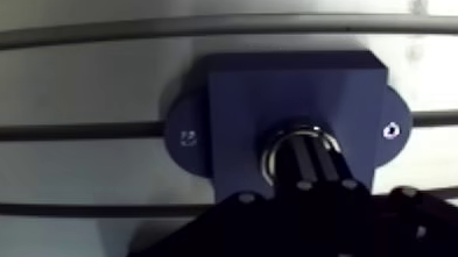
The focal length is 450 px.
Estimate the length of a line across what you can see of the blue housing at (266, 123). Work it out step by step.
True size ~ 11.5 cm
Edge pixels: (163, 132), (409, 111)
Apparent size = sqrt((409 - 163)**2 + (132 - 111)**2) = 247 px
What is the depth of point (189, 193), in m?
0.231
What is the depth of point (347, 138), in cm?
19.1
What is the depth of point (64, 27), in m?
0.198
